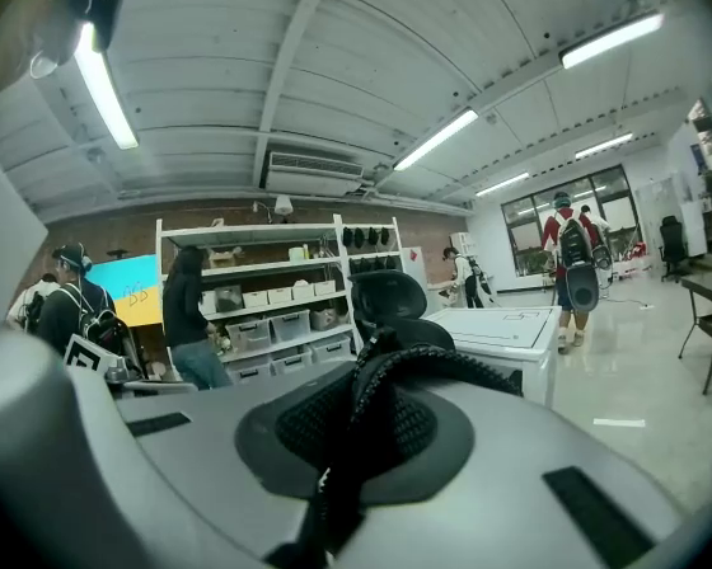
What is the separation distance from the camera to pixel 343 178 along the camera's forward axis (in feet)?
8.322

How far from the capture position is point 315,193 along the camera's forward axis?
2800 millimetres

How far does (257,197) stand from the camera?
2.468 metres

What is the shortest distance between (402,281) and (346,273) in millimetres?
1846

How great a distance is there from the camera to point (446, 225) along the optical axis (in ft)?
15.780

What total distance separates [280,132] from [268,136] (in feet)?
0.561

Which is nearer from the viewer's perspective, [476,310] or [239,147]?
[476,310]

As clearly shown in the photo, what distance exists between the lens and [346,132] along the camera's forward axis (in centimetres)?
193.7

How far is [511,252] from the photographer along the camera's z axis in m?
4.487

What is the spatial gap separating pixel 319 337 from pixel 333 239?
1584mm

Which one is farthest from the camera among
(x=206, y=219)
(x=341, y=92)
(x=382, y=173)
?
(x=382, y=173)

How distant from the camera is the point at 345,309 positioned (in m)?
2.772

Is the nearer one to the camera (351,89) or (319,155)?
(351,89)

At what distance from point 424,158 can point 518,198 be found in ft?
12.345

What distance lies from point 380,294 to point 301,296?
166.6cm

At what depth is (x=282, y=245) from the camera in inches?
104.16

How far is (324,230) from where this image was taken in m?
2.434

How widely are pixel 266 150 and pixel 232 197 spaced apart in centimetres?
85.0

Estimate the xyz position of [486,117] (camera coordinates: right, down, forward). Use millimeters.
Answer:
(1711, -2170, 1662)

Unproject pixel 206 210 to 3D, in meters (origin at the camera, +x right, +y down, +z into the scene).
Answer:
(-2.065, -0.971, 2.155)

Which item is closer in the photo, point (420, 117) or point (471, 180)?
point (420, 117)

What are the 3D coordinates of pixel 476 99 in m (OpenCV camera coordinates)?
(1.329, -2.032, 1.340)

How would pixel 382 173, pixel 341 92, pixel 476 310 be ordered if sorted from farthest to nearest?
pixel 382 173 → pixel 341 92 → pixel 476 310
